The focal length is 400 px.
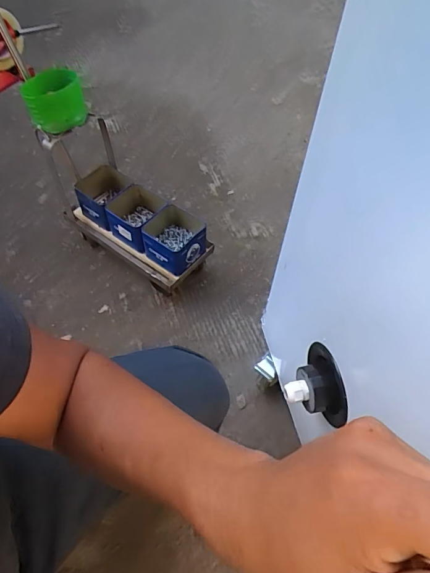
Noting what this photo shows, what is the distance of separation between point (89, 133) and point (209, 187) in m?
0.45

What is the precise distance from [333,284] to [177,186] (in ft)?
2.52

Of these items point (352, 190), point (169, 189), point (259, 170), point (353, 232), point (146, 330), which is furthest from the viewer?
point (259, 170)

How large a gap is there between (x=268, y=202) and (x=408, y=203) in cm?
64.4

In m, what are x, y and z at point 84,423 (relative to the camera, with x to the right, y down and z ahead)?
(-0.103, 0.108, 0.313)

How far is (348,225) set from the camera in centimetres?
60.8

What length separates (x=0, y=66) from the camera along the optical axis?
0.86 metres

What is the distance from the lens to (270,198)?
3.905 feet

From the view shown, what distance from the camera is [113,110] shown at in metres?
1.42

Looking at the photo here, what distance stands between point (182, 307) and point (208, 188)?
441 mm

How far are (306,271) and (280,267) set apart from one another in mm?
46

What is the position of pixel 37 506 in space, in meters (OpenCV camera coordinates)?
(-0.200, 0.247, 0.445)

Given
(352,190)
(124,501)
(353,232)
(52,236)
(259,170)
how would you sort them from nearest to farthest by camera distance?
(352,190)
(353,232)
(124,501)
(52,236)
(259,170)

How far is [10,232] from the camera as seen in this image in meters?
1.11

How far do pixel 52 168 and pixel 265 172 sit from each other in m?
0.66

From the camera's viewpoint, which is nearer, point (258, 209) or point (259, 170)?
point (258, 209)

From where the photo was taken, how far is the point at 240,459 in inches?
8.75

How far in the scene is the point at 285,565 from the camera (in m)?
0.16

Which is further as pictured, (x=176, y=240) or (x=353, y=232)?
(x=176, y=240)

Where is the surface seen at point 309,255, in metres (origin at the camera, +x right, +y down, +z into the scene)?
(0.155, -0.050, 0.653)

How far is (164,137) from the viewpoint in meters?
1.37

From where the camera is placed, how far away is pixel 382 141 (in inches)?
19.38

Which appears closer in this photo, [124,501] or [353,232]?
[353,232]
